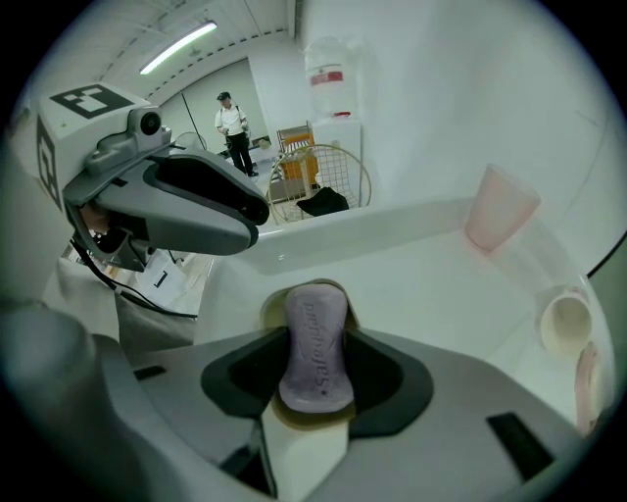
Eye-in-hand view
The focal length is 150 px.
**Could you estimate how far the spot at <194, 198> is from the camera?**
6.9 centimeters

**Please compare the spot at <200, 205> and the spot at <358, 188> and say which is nearer to the camera.**
the spot at <200, 205>

**Estimate the distance from the camera to the spot at <387, 188>.**
66.2 centimeters

**camera to the spot at <368, 125> distance pls**
62.4 centimeters

**Which would the camera see as farther away: the spot at <289, 218> or the spot at <320, 388>?**
the spot at <289, 218>

